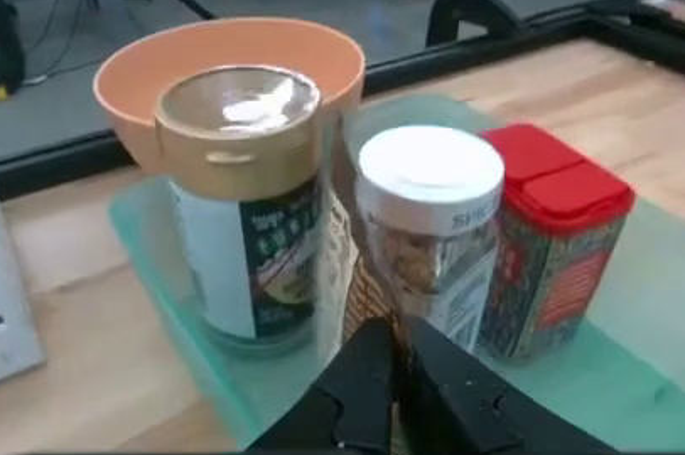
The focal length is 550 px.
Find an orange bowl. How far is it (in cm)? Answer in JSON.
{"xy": [297, 46], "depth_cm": 35.5}
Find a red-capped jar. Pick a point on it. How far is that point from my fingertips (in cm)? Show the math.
Where the fingertips would meet: at (398, 343), depth ≈ 11.0 cm
Red-capped jar: at (567, 201), depth ≈ 19.4 cm
Forward = object depth - fingertip depth = 19.4 - 11.0 = 8.4 cm
Right of the fingertips ≈ 6.8 cm
Down from the fingertips ≈ -3.6 cm
Distance = √(forward² + right² + down²) = √(8.4² + 6.8² + (-3.6)²) = 11.4 cm
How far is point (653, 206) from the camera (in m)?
0.337
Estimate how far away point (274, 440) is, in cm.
6.0
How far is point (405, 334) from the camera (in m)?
0.095
